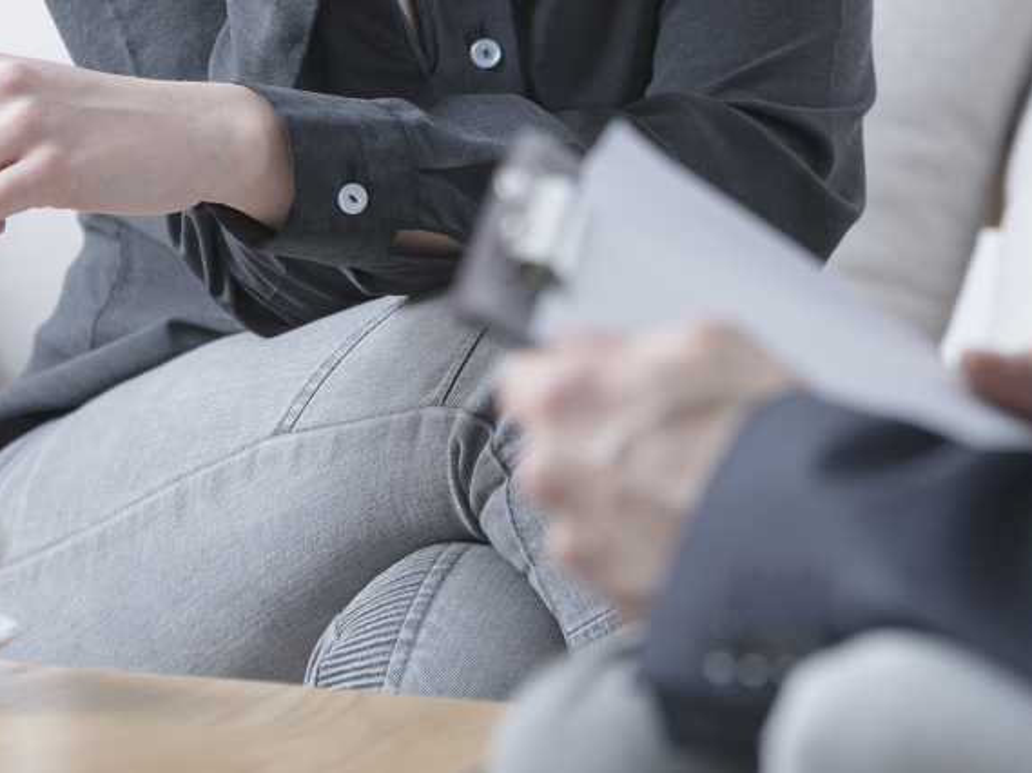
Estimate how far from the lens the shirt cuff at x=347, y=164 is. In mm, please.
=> 1188
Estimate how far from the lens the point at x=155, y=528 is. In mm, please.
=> 1238
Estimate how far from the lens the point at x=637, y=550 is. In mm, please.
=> 674
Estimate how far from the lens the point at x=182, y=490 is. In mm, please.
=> 1235
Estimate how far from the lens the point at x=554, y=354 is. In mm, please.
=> 672
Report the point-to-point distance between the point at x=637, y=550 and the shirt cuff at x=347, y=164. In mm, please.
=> 544
